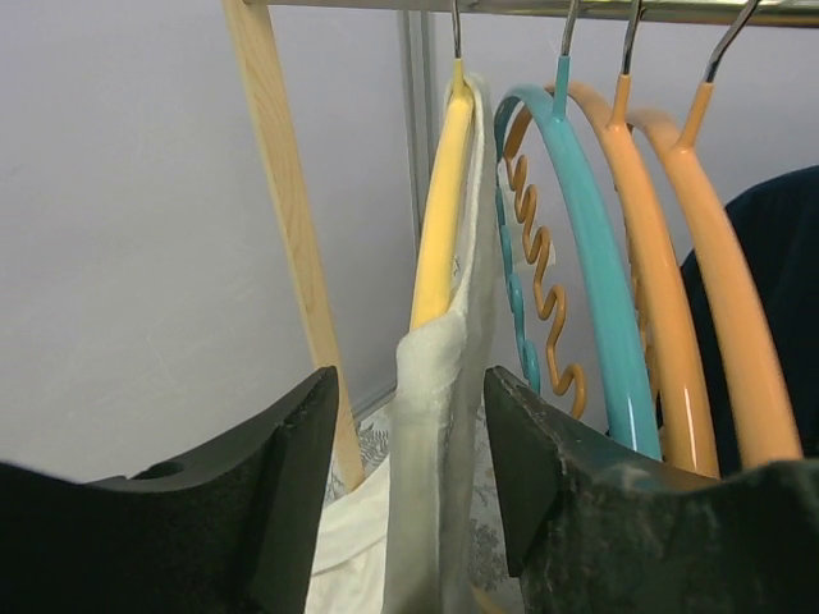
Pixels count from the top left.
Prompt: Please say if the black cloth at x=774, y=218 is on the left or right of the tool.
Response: right

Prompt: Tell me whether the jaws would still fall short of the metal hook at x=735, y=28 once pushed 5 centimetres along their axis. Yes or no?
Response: yes

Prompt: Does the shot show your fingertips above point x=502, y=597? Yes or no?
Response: yes

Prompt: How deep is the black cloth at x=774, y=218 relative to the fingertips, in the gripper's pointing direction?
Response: approximately 10 centimetres

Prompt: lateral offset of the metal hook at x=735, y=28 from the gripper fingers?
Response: 9 centimetres right

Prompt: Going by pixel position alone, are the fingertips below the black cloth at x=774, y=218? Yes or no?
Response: yes

